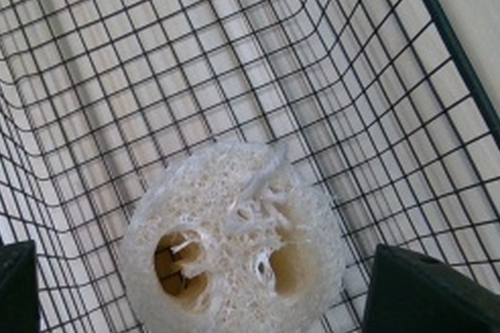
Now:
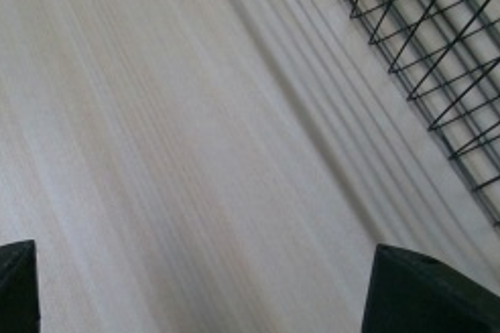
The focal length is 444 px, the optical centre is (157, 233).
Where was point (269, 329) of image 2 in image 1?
out of view
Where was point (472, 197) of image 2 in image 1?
out of view
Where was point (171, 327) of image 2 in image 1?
out of view
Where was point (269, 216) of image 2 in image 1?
out of view
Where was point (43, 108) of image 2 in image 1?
out of view
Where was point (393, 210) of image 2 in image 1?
out of view
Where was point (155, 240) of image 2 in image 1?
out of view
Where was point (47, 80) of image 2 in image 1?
out of view
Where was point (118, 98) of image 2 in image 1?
out of view
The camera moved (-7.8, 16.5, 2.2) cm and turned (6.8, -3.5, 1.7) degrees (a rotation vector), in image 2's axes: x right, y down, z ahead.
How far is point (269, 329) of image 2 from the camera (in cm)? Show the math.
Match in image 1: out of view, so can't triangulate
Estimated depth ≈ 15.3 cm
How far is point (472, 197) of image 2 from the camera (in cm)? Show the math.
Match in image 1: out of view, so can't triangulate
Estimated depth ≈ 15.2 cm
